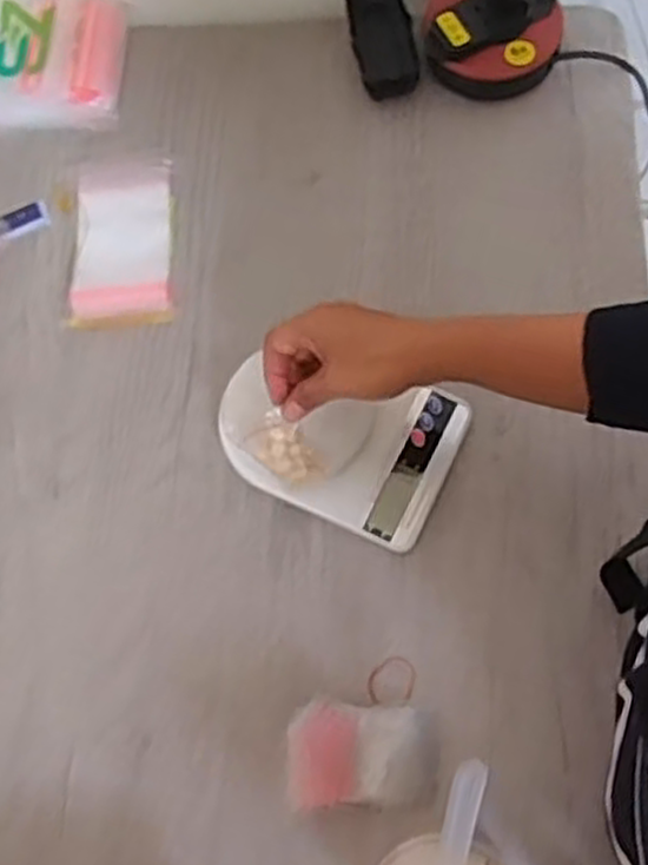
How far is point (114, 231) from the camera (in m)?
0.764
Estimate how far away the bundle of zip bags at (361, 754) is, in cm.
61.3
